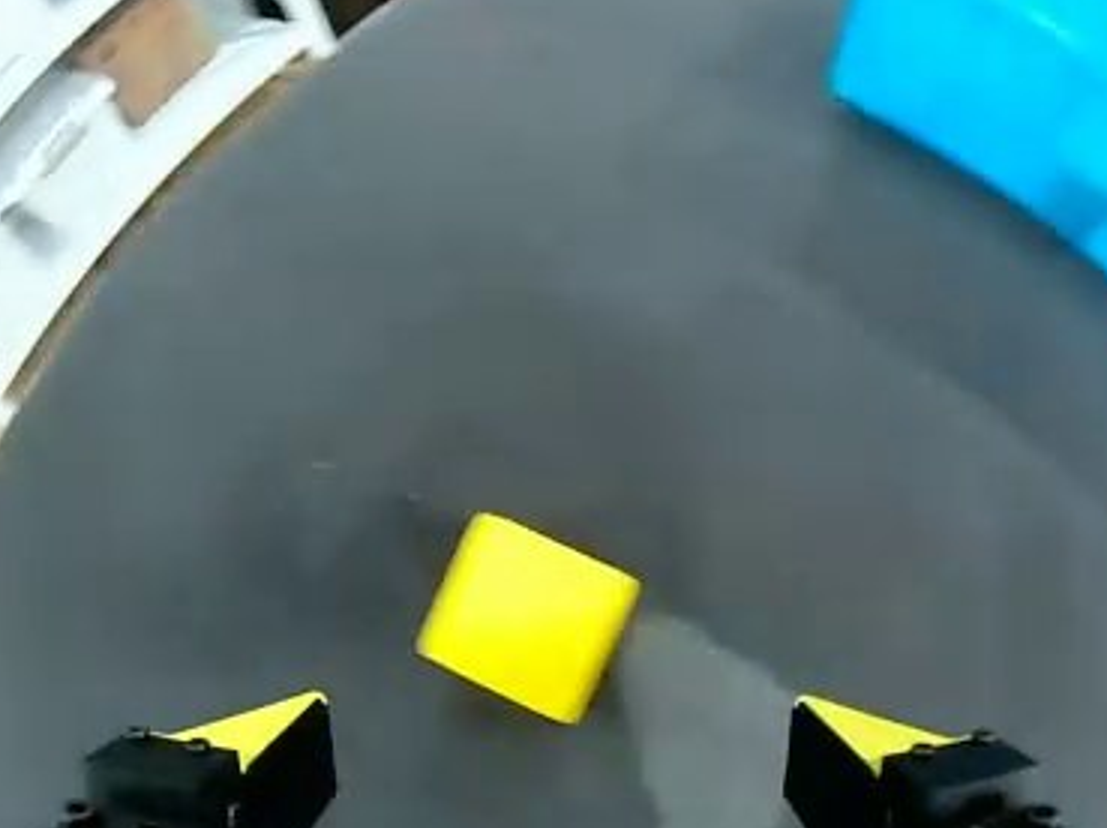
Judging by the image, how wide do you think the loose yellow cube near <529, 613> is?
3.4 cm

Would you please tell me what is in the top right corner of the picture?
It is part of a bright blue, box-like object.

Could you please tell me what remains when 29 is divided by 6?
A remainder of 5

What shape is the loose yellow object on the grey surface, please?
It is shaped like a cube with slightly rounded edges.

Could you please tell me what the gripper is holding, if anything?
Nothing

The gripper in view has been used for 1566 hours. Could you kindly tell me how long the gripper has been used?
The gripper has been used for 1566 hours.

